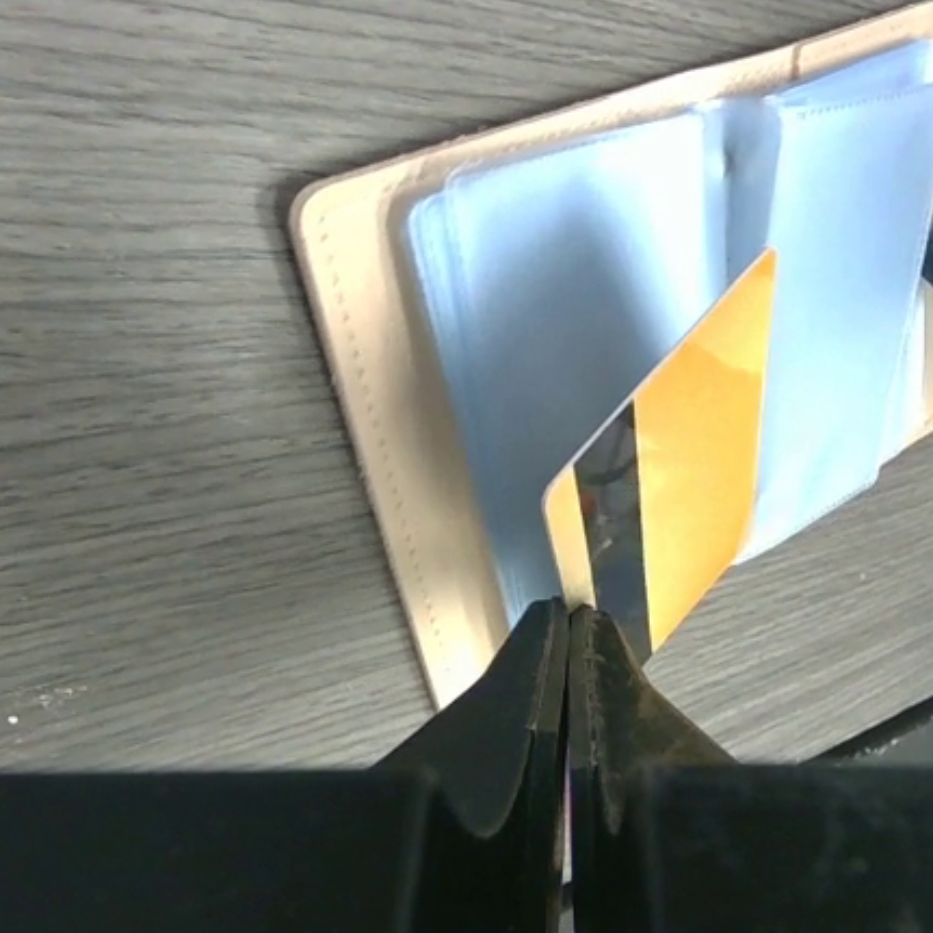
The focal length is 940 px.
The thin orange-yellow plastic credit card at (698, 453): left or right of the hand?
Right
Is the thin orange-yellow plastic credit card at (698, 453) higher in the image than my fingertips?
Yes
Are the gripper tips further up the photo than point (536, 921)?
Yes
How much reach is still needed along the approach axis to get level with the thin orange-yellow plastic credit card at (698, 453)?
About 2.6 cm
